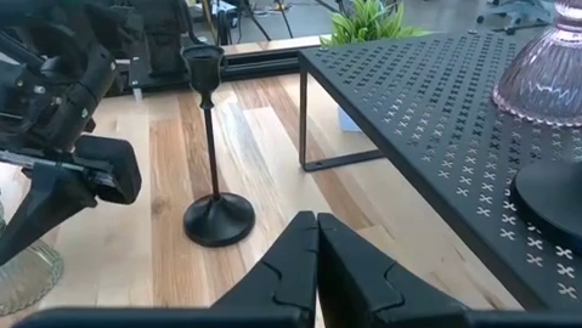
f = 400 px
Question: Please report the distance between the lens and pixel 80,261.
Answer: 33.8cm or so.

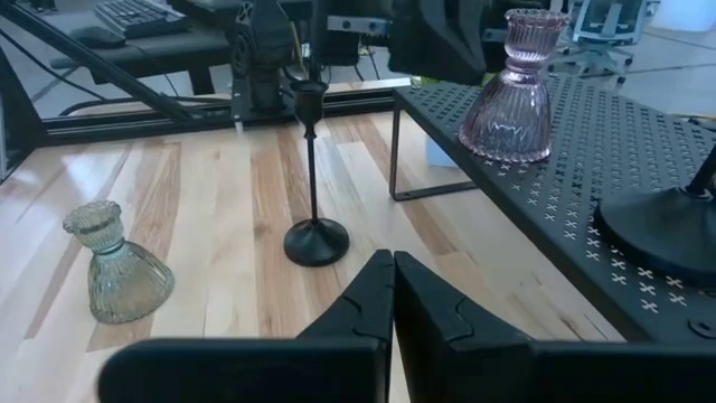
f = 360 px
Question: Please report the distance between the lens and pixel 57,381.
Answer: 26.4cm or so.

